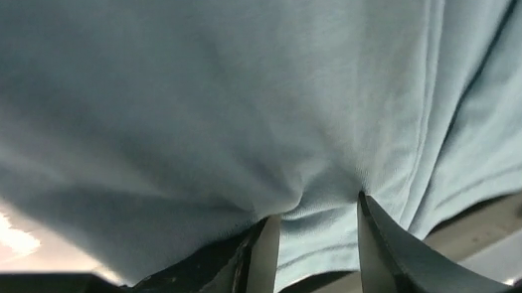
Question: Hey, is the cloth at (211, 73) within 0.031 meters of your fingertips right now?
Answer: No

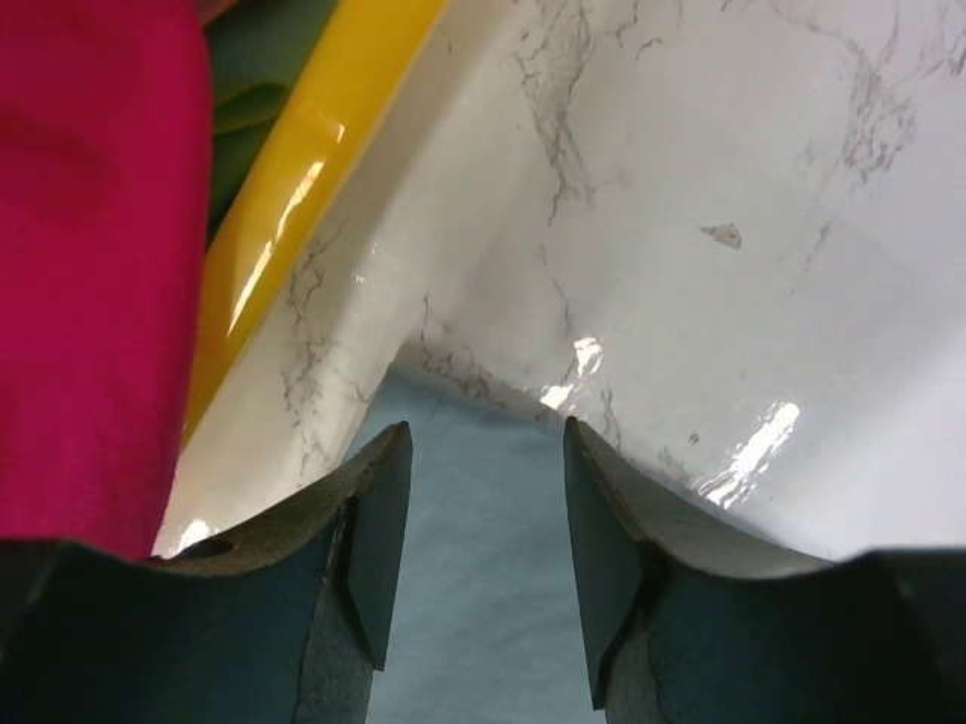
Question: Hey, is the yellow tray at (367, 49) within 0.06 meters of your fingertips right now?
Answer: No

